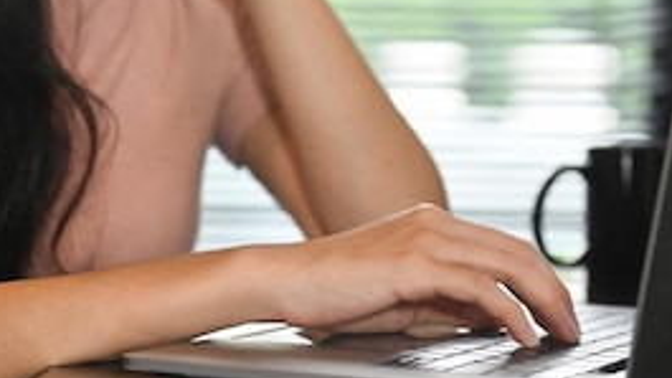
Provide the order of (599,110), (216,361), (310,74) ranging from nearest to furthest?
(216,361)
(310,74)
(599,110)

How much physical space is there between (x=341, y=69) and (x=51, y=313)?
2.06ft

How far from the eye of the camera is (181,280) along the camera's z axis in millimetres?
1133

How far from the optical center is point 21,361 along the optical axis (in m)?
1.12

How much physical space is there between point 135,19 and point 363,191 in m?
0.24

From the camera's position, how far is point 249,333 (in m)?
1.23

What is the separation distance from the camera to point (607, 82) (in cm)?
300

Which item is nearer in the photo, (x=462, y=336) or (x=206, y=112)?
(x=462, y=336)

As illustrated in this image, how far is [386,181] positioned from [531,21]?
4.45ft

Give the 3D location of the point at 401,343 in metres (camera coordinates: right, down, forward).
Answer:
(0.04, 0.09, 1.16)

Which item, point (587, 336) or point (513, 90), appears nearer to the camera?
point (587, 336)

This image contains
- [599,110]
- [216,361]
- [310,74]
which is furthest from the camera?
[599,110]

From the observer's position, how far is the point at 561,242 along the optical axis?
306 cm

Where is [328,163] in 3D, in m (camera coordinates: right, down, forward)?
(-0.01, -0.02, 1.72)

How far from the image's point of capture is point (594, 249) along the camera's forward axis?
1.59 meters

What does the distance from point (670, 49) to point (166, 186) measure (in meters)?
1.30

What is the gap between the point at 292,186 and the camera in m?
1.85

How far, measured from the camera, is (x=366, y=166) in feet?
5.60

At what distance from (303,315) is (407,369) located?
0.41 feet

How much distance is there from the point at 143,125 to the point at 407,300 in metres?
0.61

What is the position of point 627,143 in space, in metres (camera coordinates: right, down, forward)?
(0.23, -0.04, 1.62)

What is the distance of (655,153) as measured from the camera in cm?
159
